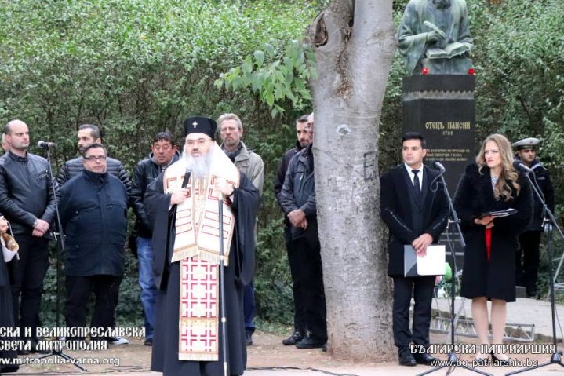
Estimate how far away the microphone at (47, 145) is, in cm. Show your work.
Edge pixels: (37, 143), (55, 146)
Real size across the view ~ 17.3 cm
Size in the image = sqrt((55 - 37)**2 + (146 - 143)**2) = 18 px
Focal length ~ 1010 px
Depth = focal length * real size / size in the image = 1010 * 17.3 / 18 = 970.7 cm
